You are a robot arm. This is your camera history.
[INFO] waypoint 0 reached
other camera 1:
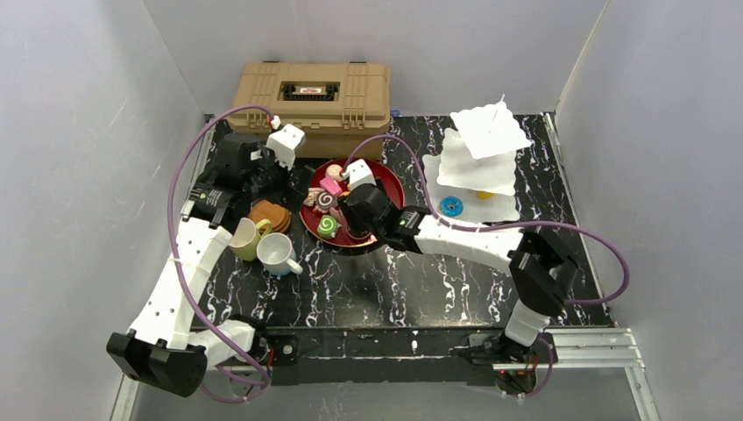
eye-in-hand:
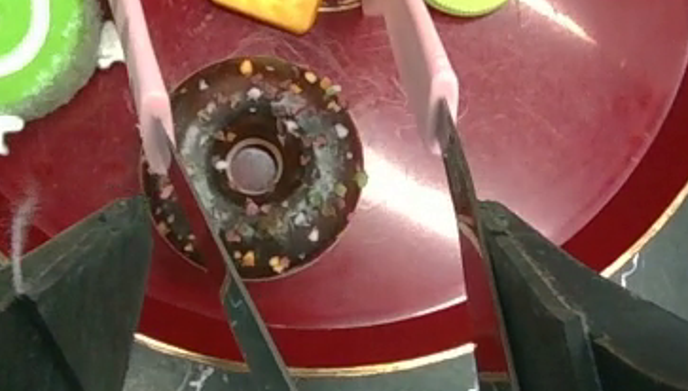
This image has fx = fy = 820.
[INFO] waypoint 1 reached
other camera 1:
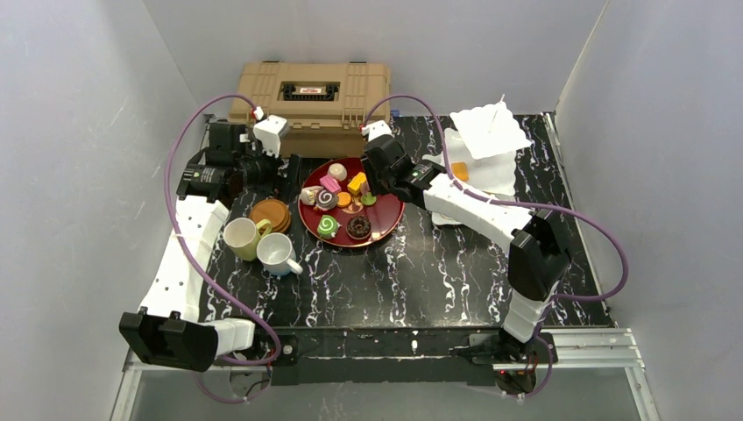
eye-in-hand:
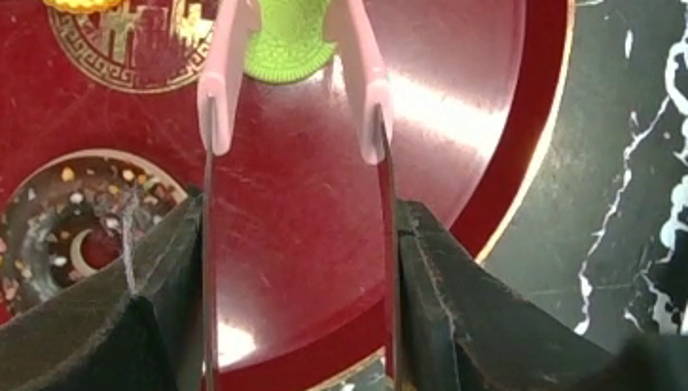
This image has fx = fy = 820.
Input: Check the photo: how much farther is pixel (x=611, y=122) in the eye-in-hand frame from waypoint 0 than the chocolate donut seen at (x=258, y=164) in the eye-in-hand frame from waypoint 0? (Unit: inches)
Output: 1.8
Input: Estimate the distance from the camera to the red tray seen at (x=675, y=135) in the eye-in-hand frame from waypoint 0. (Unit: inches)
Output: 11.0
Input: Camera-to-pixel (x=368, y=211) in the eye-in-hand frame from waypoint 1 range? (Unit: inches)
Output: 12.0
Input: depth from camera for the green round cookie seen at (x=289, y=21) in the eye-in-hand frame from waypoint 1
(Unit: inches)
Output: 11.3
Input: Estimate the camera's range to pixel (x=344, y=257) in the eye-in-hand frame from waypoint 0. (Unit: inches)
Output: 10.8
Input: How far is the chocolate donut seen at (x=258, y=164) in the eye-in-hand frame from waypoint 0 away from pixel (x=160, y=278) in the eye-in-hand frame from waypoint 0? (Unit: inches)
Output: 2.0
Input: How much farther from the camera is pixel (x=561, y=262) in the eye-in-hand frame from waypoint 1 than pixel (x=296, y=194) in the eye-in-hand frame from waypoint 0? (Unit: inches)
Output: 2.9
